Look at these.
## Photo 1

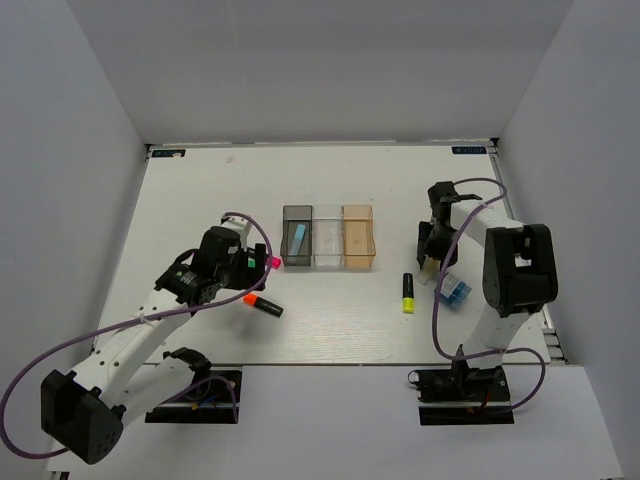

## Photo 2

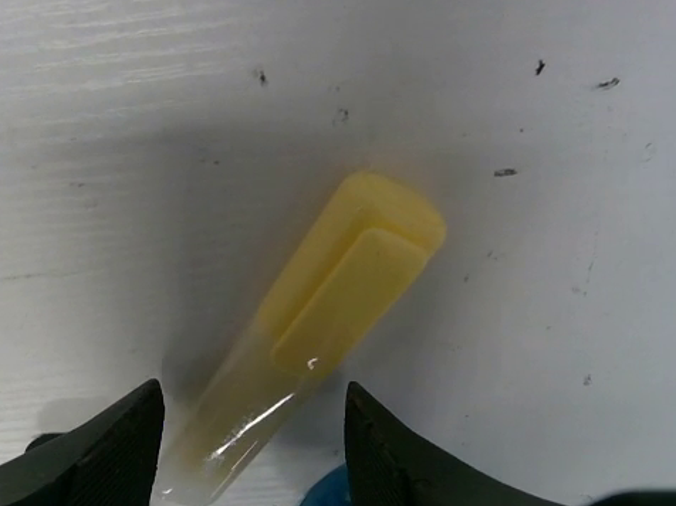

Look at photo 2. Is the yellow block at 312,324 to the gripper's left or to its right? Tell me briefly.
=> For alignment with the yellow block at 312,324, the direction of travel is right.
